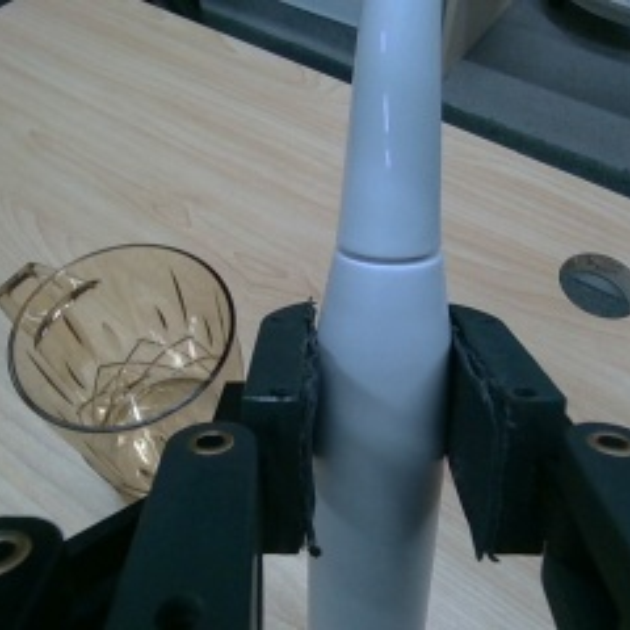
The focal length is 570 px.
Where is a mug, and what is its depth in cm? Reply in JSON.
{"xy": [119, 347], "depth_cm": 25.8}
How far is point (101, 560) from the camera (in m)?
0.065
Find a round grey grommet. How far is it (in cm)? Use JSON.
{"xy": [599, 284], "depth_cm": 34.0}
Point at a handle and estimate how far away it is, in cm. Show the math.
Position in the image: (389, 326)
Opposite edges: (318, 312), (447, 317)
Size in pixels = sqrt((447 - 318)^2 + (317 - 312)^2) = 129 px
Actual size: about 2.0 cm
Depth = focal length * actual size / size in pixels = 570 * 2.0 / 129 = 8.8 cm
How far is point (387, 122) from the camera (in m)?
0.080
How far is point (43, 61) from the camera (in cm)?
45.5
